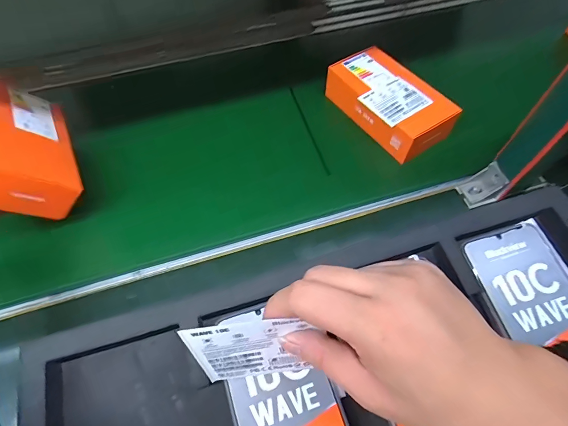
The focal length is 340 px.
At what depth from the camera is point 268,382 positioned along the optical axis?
0.256m

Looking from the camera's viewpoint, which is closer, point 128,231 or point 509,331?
point 509,331

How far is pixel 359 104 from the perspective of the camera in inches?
20.33

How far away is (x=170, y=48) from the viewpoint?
711 millimetres

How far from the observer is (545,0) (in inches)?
31.07

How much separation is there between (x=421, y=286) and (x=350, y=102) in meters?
0.435

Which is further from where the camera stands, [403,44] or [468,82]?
[403,44]

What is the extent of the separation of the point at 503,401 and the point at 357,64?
20.36 inches

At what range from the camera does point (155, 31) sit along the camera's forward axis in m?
1.209

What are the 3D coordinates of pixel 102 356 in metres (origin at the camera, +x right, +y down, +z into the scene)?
(-0.150, 0.118, 0.278)

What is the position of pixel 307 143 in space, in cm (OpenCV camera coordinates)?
(3.9, -11.2, 54.2)

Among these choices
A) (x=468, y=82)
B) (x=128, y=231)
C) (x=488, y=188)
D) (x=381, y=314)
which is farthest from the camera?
(x=468, y=82)

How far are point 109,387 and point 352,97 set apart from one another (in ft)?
1.582

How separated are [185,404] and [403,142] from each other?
41.7 centimetres

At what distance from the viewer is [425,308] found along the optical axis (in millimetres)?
158

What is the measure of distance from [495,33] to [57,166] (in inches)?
46.41

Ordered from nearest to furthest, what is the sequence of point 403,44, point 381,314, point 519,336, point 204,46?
1. point 381,314
2. point 519,336
3. point 204,46
4. point 403,44

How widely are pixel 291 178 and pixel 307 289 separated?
398 millimetres

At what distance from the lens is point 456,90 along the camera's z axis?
1.268 m

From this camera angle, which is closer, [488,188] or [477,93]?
[488,188]

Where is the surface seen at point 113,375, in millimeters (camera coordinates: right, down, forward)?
(-138, 131, 272)

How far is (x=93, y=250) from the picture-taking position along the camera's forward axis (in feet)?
1.706

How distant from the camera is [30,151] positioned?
399 millimetres
